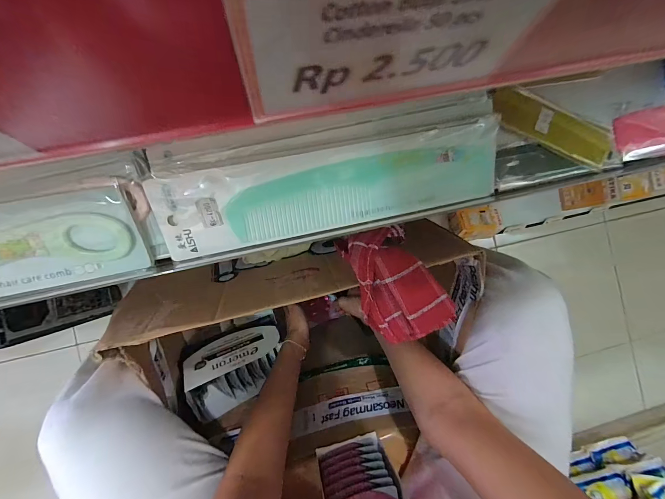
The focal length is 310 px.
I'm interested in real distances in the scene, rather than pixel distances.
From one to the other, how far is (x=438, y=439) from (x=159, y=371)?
33.8 centimetres

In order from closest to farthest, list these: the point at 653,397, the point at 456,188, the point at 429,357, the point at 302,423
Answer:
1. the point at 456,188
2. the point at 429,357
3. the point at 302,423
4. the point at 653,397

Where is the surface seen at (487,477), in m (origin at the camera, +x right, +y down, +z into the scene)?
(0.129, 0.189, 0.256)

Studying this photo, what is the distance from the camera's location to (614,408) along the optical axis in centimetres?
124.7

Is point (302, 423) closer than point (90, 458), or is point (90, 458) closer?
point (90, 458)

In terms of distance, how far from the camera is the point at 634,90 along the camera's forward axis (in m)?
0.281

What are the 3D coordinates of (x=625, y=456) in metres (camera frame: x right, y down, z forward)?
(0.816, 0.576, 0.859)

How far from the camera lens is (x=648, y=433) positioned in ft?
3.286

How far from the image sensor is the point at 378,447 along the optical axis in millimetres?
417

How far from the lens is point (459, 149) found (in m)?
0.235

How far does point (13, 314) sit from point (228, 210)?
452 mm

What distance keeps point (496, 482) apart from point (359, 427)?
0.766 feet

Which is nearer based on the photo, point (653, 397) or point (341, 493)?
point (341, 493)

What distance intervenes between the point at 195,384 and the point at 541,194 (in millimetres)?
985

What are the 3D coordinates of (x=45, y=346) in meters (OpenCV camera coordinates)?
(-0.918, 0.312, 0.987)

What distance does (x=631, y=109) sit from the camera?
0.287 metres

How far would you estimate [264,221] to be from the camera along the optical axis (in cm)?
22.9

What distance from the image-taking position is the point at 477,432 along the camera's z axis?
286 mm

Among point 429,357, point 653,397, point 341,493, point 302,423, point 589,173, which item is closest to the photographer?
point 589,173

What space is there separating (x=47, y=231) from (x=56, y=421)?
0.207 metres

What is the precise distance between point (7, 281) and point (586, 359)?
1.764 m

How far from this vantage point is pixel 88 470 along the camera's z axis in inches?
11.20

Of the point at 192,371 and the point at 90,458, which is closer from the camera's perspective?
the point at 90,458
